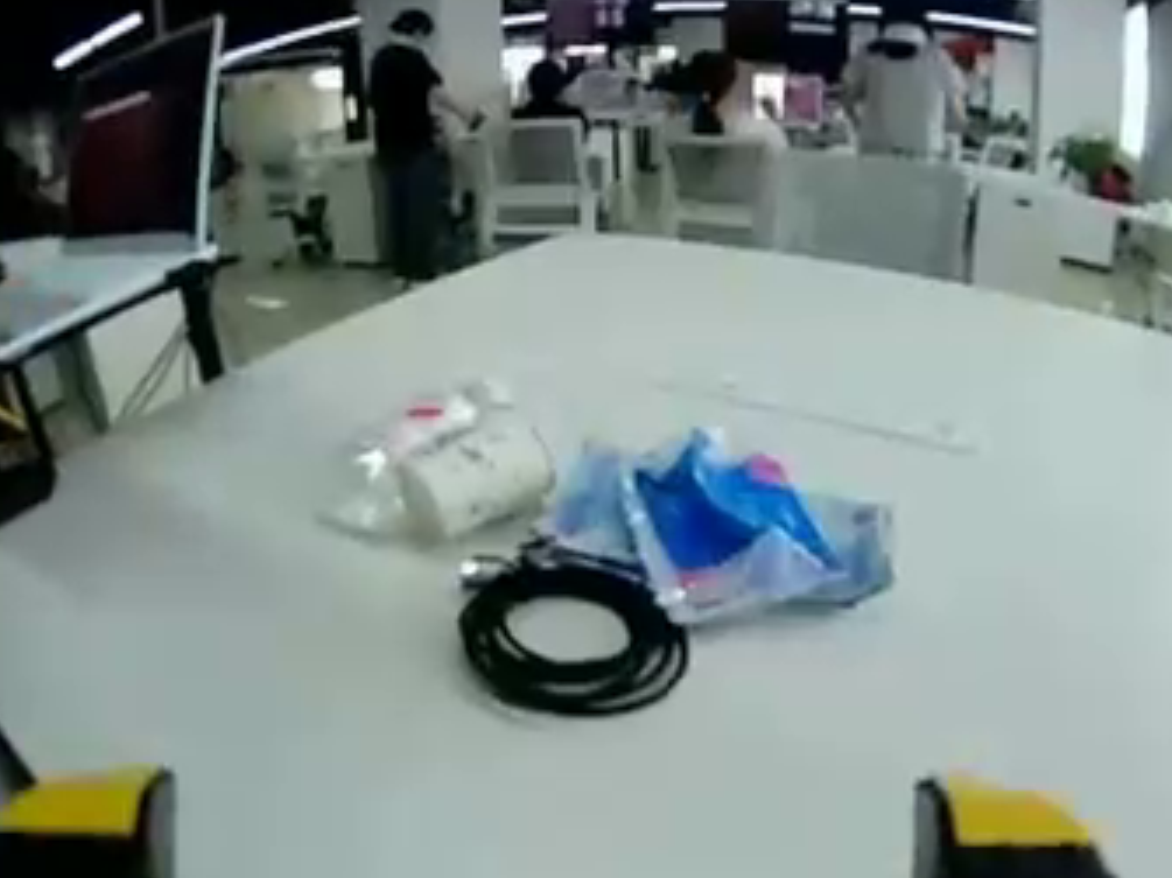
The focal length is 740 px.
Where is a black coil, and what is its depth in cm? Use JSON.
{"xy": [613, 683], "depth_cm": 34.2}
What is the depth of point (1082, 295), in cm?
346.5
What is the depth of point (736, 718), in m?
0.32
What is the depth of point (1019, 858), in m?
0.07
